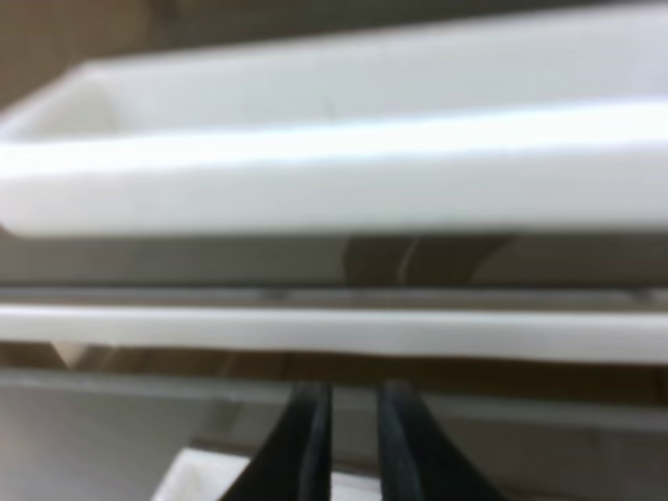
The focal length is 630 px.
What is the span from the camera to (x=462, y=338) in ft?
0.482

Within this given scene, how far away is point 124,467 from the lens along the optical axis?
0.741ft

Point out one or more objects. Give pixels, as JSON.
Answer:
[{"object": "white ledge", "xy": [335, 330]}]

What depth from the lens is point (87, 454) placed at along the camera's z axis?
233 mm
